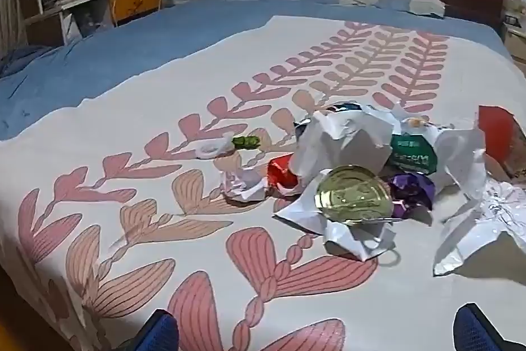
The gold can lid less wide than 3 inches? (Y/N) -> Y
Which lies at a shorter distance from the camera: the red wrapper @ x=278, y=168 or the purple wrapper @ x=413, y=189? -> The purple wrapper
What is the Euclidean distance between the gold can lid @ x=350, y=194 and the purple wrapper @ x=413, y=189, in inches? -> 2.0 inches
distance from camera to the gold can lid, in inches? -> 9.8 inches
